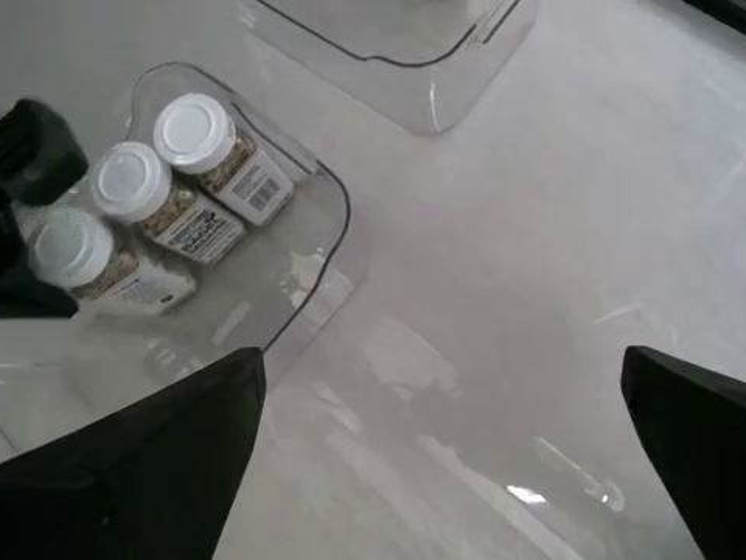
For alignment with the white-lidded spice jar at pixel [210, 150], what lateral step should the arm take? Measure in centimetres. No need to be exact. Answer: Looks like 12 cm left.
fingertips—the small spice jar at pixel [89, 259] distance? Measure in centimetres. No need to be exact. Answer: I estimate 26 cm.
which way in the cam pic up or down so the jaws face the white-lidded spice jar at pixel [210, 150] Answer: Up in the wrist-cam view.
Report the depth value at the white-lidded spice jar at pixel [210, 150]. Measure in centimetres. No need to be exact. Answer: Approximately 28 cm.
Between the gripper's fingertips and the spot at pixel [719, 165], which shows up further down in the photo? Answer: The gripper's fingertips are further down in the photo.
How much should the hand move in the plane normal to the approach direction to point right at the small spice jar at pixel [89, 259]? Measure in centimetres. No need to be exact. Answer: It's 19 cm left and 3 cm down.
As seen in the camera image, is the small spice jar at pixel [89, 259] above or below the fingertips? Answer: In the camera image, the small spice jar at pixel [89, 259] is above the fingertips.
